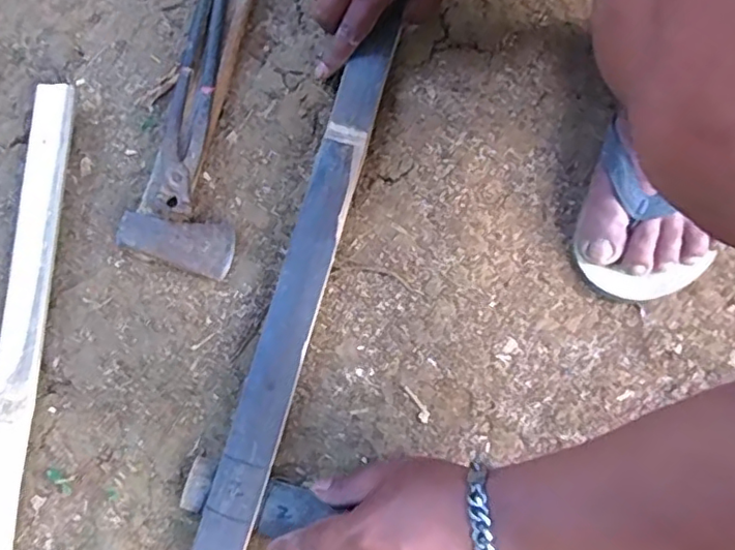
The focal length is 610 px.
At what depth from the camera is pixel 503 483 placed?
0.375 m

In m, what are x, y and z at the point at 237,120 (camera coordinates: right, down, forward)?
(-0.112, -0.132, 0.518)

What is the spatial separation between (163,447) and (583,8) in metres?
0.514

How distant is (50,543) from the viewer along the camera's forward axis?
0.415 metres

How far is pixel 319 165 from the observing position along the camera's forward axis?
1.594 ft

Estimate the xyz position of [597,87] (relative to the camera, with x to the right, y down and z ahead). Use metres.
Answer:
(0.193, -0.159, 0.551)

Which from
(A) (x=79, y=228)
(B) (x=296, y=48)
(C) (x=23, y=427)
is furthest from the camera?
(B) (x=296, y=48)

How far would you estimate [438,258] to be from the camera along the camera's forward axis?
50.0cm

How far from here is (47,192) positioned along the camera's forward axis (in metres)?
0.462

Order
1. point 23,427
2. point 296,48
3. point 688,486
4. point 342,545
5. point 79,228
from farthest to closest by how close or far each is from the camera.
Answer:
point 296,48 → point 79,228 → point 23,427 → point 342,545 → point 688,486

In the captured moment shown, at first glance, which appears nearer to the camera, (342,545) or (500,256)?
(342,545)

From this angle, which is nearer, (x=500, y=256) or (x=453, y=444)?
(x=453, y=444)

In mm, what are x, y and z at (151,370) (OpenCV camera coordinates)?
(-167, 74, 454)

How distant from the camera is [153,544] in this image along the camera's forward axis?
422mm

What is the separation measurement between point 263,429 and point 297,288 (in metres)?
0.107

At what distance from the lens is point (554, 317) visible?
498 mm

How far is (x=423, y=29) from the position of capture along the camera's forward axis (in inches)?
21.35

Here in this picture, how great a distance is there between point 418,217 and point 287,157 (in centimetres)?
12.1

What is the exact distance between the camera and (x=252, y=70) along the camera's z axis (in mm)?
538

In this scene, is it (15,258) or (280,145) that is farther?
(280,145)

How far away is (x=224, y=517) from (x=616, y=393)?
1.013ft

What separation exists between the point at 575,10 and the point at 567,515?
0.443 m
